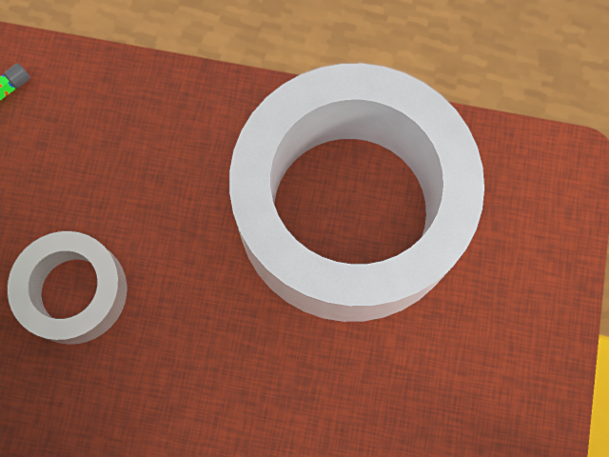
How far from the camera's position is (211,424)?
35.6 centimetres

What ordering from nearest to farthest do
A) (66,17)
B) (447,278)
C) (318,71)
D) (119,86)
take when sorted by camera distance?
1. (318,71)
2. (447,278)
3. (119,86)
4. (66,17)

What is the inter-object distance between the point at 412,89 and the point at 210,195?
0.113 meters

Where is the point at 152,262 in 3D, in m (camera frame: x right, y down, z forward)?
(-0.074, 0.017, 0.375)

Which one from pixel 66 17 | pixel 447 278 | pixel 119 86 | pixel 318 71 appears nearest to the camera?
pixel 318 71

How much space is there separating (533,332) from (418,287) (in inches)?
3.13

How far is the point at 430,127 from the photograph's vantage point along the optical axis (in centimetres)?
34.2

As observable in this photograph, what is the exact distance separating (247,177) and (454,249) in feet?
0.311

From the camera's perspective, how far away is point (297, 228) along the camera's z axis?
14.95 inches

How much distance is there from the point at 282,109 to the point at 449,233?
0.304ft

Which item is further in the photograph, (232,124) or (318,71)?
(232,124)

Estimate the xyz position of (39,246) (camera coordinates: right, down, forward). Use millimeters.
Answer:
(-124, 8, 357)

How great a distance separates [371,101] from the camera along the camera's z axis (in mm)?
346

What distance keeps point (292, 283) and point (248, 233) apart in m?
0.029

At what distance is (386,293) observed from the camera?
323 mm

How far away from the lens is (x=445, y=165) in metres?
0.338

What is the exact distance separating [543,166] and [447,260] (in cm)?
9.7

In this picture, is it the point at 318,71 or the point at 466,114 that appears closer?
the point at 318,71

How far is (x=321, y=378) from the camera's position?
0.361 m

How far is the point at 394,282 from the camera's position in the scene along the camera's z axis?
32.4cm

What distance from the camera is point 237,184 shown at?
33.5cm

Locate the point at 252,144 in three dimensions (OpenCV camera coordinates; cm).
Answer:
(-2.3, -3.7, 34.0)
